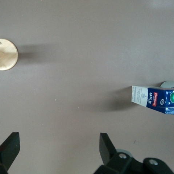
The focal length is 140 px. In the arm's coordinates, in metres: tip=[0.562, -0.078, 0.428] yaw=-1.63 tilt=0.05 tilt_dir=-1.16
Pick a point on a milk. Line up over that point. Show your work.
Milk: pixel (159, 99)
Going straight down, the gripper lands at: (60, 96)
Gap right in the image ≈ 0.312 m
Gap up in the image ≈ 0.004 m
Image right, in the arm's axes = (cos(yaw), sin(yaw)) = (cos(-1.63), sin(-1.63)) = (-0.059, -0.998)
Image up, in the arm's axes = (-sin(yaw), cos(yaw)) = (0.998, -0.059)
Move = gap right × image right + gap up × image up = 0.312 × (-0.059, -0.998) + 0.004 × (0.998, -0.059) = (-0.014, -0.312) m
Goal = tip + move = (0.562, -0.078) + (-0.014, -0.312) = (0.548, -0.390) m
Distance to move = √((-0.014)² + (-0.312)²) = 0.312 m
Lined up before the move (within 0.02 m)? 0.312 ≥ 0.02, so no
